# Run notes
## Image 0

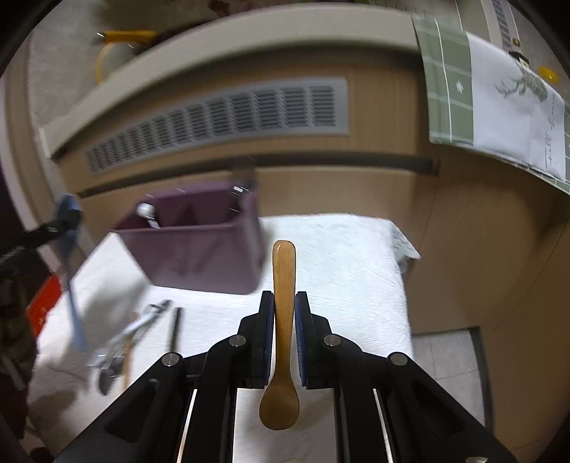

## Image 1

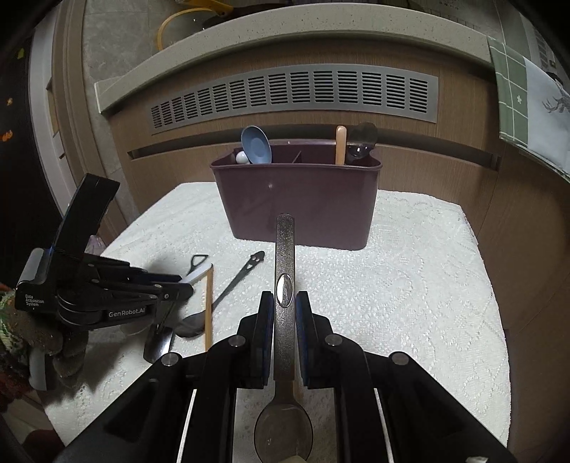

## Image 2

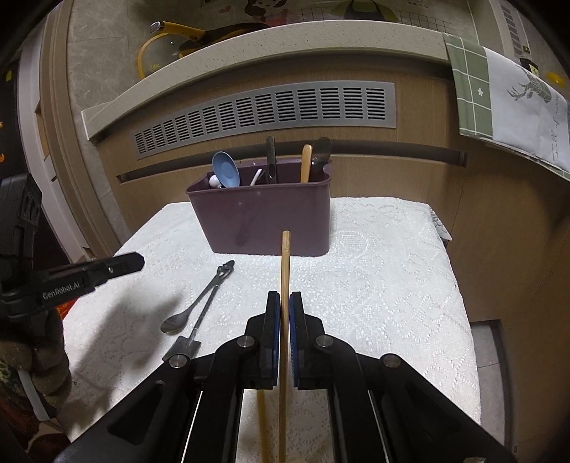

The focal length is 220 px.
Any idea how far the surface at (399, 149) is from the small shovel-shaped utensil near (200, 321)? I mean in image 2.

Approx. 40.1 cm

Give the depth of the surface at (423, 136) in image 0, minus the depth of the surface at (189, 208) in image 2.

-21.9 cm

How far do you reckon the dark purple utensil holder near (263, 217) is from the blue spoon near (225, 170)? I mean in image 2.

Approx. 11.1 cm

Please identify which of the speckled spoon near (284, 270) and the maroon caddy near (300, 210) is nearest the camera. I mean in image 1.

The speckled spoon

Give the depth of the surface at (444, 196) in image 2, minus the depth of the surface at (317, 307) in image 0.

10.0 cm

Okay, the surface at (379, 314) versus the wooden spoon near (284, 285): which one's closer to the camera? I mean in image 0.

The wooden spoon near (284, 285)

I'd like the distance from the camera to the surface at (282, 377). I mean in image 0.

Approx. 10.4 cm

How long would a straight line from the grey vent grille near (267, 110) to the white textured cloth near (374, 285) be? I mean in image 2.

Approx. 32.1 cm

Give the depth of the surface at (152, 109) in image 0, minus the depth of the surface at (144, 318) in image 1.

13.4 cm

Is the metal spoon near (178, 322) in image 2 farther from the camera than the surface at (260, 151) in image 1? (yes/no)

No

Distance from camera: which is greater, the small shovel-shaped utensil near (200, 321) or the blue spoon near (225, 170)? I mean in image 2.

The blue spoon

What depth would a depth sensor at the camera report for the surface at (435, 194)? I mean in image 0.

Approx. 28.8 cm

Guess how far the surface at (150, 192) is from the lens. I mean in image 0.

Approx. 38.8 cm

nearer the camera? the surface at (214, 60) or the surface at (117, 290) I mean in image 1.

The surface at (117, 290)

